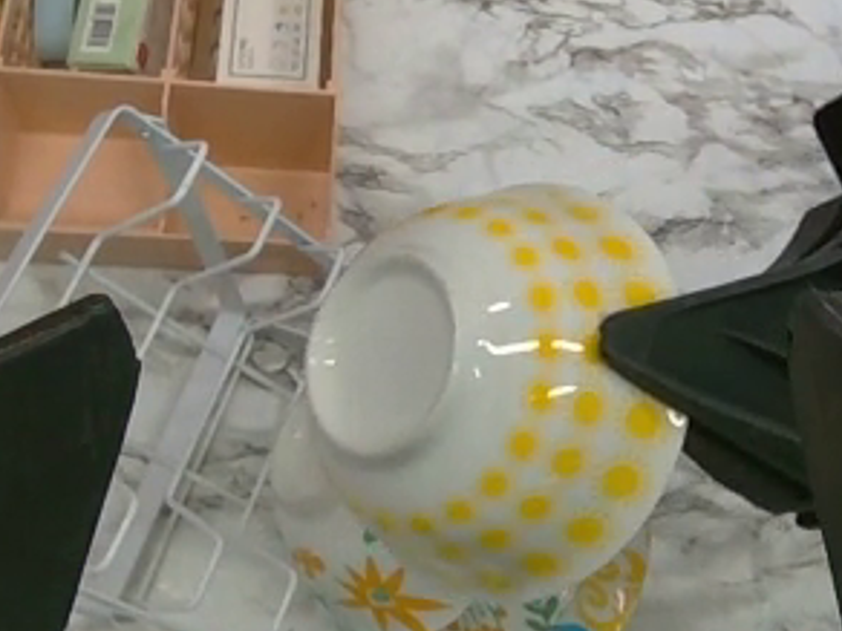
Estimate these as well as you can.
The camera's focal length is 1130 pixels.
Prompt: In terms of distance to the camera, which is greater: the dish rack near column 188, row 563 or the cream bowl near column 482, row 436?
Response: dish rack

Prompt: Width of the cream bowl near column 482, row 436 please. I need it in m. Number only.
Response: 0.082

